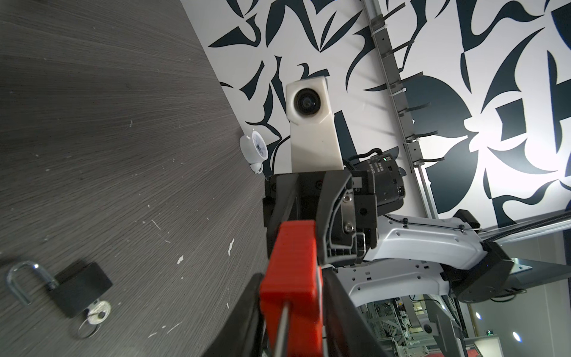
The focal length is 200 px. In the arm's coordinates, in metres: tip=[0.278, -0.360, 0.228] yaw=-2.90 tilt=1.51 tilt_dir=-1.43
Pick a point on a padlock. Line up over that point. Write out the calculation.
Padlock: pixel (74, 293)
Spot straight below the gripper: below the picture
Offset right in the picture ≈ -0.015 m
Offset up in the picture ≈ 0.040 m
Picture right, in the arm's axes = (cos(yaw), sin(yaw)) = (cos(-2.90), sin(-2.90)) = (-0.971, -0.239)
Picture up, in the arm's axes = (-sin(yaw), cos(yaw)) = (0.239, -0.971)
Move = offset right * picture right + offset up * picture up = -0.015 * (-0.971, -0.239) + 0.040 * (0.239, -0.971) = (0.024, -0.035) m
New position = tip + move = (0.278, -0.360) + (0.024, -0.035) = (0.302, -0.395) m
Distance to move = sqrt(0.024^2 + (-0.035)^2) = 0.042 m
Lined up before moving (within 0.02 m)? 0.042 >= 0.02, so no
